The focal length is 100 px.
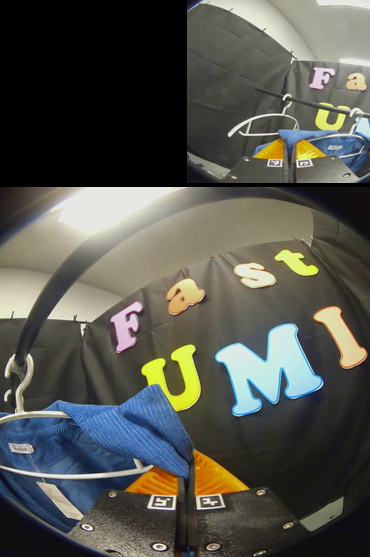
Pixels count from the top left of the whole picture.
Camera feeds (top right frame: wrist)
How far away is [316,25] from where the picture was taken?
1498 millimetres

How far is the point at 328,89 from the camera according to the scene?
37.35 inches

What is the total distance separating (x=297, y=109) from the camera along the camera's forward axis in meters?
1.02

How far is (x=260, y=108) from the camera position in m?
1.01

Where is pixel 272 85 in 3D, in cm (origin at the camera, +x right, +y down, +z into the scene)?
(-7.7, -8.2, 113.3)

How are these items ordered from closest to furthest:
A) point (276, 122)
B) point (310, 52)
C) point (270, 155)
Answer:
point (270, 155)
point (276, 122)
point (310, 52)

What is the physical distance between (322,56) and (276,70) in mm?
2233

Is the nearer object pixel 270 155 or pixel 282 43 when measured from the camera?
pixel 270 155

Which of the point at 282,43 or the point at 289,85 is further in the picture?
the point at 282,43

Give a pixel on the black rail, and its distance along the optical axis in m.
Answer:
[334, 108], 0.263 m

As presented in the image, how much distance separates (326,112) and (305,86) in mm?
448

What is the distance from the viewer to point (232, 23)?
68.0 centimetres

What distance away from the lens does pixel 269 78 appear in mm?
1110

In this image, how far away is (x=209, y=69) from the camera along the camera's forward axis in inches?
24.87

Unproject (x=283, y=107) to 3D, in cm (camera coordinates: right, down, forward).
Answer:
(5.2, 20.7, 109.0)

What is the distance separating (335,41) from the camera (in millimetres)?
1733

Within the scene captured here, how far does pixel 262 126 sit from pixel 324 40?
2.56 meters

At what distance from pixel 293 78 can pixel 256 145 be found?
1.07 meters
